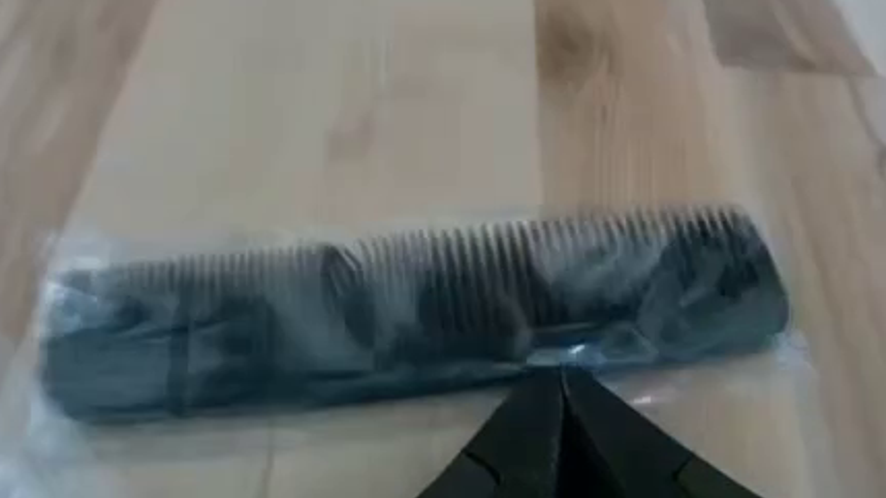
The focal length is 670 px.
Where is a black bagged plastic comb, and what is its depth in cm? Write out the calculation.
Position in the image: (414, 313)
Edge pixels: (43, 354), (780, 272)
Apparent size = √((780 − 43)² + (354 − 272)²) = 742 px
True size ≈ 12.6 cm
Depth = focal length × true size / apparent size = 670 × 12.6 / 742 = 11.4 cm
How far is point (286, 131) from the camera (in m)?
0.133
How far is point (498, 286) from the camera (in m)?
0.117
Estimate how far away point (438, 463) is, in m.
0.103
